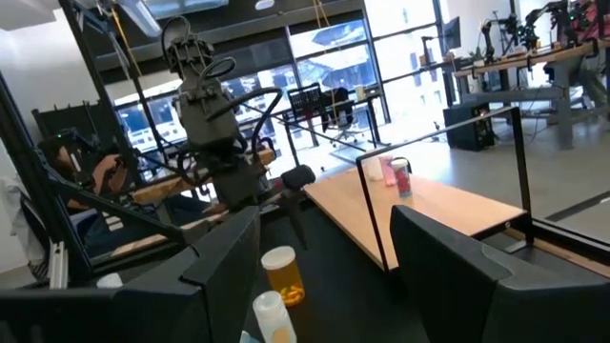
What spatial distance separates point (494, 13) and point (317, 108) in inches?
83.03

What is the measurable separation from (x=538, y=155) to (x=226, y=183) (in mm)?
3176

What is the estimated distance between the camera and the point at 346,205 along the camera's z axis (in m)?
0.55

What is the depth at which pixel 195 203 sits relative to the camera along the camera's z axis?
1614 millimetres

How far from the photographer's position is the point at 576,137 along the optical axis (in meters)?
2.83

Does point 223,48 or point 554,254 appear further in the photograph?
point 223,48

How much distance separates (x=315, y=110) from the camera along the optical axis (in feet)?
11.92

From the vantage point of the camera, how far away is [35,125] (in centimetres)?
348.8

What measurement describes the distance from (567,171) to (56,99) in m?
5.04

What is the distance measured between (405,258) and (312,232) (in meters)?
0.51

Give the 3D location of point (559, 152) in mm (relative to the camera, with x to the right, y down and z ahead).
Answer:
(2209, -133, 2640)

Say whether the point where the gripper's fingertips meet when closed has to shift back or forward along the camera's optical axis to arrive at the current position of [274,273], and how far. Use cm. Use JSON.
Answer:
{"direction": "forward", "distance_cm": 28.1}

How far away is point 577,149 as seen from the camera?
8.536 ft

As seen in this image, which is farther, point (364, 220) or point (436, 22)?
point (436, 22)

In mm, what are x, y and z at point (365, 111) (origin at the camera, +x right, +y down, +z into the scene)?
(764, -699, 3829)

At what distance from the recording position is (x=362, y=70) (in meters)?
4.24

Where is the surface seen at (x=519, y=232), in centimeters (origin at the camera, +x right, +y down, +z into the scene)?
(28.2, 8.3, 39.9)

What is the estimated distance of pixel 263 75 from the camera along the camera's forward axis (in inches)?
161.46

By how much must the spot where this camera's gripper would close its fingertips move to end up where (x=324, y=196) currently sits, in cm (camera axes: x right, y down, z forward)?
(3.2, 3.9, 52.3)

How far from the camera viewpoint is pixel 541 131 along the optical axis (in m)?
3.19

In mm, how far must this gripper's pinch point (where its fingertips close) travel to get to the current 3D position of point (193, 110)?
290

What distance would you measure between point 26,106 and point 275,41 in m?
3.01

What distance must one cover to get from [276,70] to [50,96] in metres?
2.65

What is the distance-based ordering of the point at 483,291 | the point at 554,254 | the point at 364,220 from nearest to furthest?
the point at 483,291, the point at 554,254, the point at 364,220

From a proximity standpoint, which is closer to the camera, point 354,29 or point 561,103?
point 561,103

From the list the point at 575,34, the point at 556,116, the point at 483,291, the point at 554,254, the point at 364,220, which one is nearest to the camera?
the point at 483,291

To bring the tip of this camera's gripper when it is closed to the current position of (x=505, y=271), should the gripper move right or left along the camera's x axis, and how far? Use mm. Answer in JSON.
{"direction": "right", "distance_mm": 30}
